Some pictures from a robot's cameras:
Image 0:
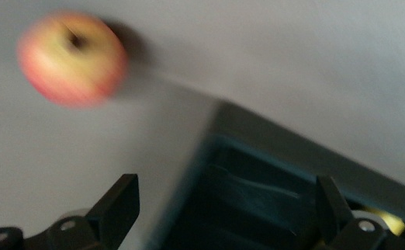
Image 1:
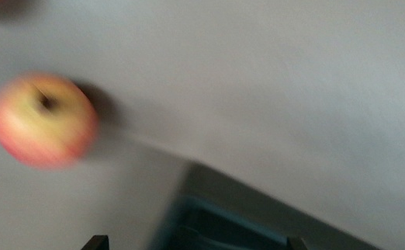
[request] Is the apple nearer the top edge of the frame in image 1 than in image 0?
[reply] no
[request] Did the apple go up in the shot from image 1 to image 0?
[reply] yes
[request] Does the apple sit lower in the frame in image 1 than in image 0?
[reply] yes
